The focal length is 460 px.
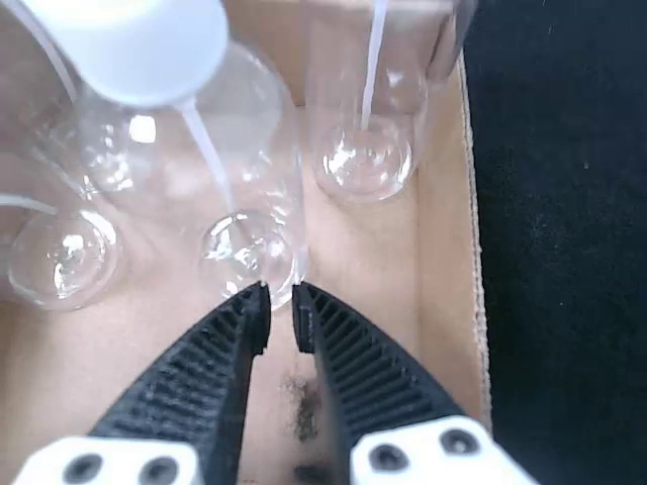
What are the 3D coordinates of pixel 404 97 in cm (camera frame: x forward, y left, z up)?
(15.7, -3.0, 4.8)

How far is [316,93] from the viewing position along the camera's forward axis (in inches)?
6.58

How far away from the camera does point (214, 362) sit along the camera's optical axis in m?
0.100

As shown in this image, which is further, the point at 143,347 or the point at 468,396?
the point at 143,347

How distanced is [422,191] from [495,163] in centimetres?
3.9

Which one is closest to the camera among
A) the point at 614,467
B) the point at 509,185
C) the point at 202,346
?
the point at 202,346

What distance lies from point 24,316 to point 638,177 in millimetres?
237

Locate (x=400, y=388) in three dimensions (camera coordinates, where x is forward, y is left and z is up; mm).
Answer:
(94, -17, -31)

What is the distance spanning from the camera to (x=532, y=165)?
184 millimetres

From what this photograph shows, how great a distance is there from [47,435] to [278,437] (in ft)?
0.247

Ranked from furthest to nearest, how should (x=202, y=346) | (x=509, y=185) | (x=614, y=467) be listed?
(x=509, y=185) → (x=614, y=467) → (x=202, y=346)

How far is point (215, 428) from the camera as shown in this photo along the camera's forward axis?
0.084 m

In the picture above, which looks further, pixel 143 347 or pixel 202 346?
pixel 143 347

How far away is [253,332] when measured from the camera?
116mm

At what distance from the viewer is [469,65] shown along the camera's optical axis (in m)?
0.204

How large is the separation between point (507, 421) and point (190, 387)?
0.109m

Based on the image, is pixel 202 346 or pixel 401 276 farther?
pixel 401 276

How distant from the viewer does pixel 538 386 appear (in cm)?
15.4

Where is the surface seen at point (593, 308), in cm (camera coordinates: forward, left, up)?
(16.2, -9.7, -2.5)

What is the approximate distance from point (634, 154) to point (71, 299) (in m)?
0.224

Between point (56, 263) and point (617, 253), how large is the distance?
0.206 m

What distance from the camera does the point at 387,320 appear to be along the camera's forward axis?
0.161 m

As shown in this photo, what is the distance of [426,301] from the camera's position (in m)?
0.154
